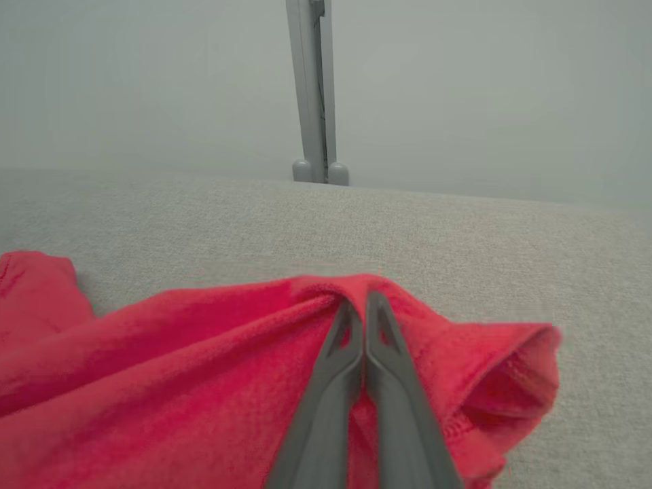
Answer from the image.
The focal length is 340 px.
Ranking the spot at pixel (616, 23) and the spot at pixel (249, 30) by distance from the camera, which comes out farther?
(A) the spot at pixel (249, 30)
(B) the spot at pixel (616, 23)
A
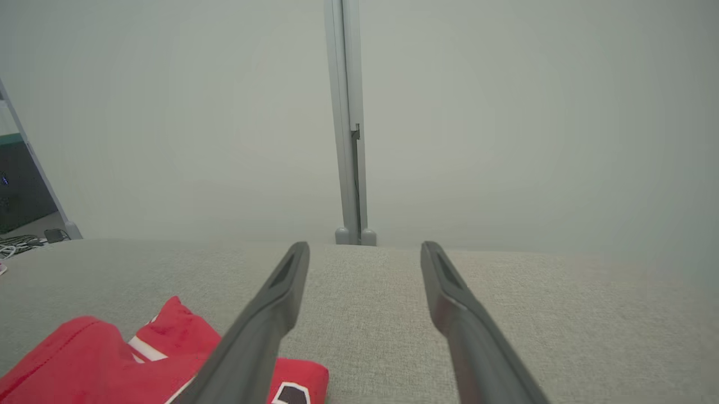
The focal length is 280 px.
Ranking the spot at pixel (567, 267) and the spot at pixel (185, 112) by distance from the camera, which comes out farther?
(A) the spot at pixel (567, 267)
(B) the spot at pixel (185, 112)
B
